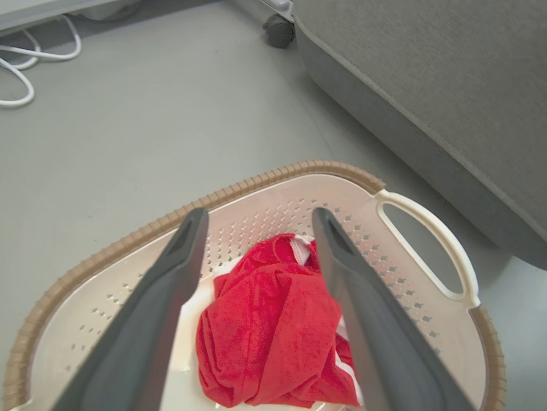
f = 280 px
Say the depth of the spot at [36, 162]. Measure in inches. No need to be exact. 14 inches
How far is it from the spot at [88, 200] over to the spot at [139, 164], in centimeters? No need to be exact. 8 centimeters
